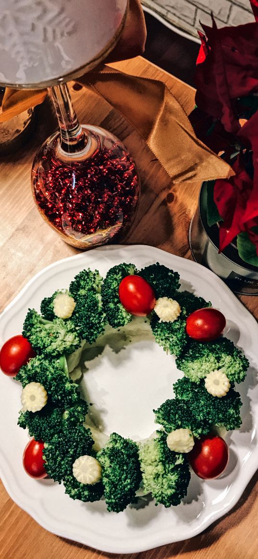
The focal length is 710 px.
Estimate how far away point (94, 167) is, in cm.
53.2
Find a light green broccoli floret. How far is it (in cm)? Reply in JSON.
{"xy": [119, 471], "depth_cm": 51.3}
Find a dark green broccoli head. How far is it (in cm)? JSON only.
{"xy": [58, 434], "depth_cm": 52.5}
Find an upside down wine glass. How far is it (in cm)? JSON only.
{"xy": [84, 179], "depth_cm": 53.0}
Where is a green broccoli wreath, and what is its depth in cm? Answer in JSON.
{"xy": [172, 417], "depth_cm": 52.6}
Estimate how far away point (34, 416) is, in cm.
53.1
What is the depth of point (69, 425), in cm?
52.7
